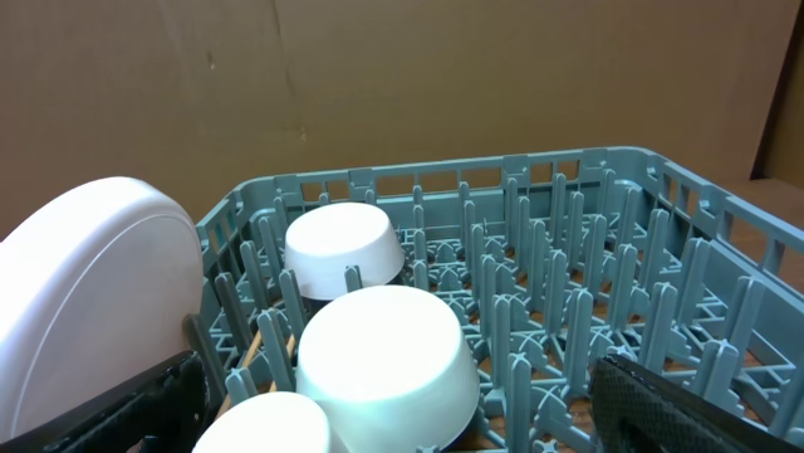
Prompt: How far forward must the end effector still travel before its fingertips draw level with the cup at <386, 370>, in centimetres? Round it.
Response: 9

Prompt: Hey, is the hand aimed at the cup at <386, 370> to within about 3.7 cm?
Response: no

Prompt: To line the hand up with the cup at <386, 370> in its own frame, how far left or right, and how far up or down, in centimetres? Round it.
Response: left by 1 / down by 9

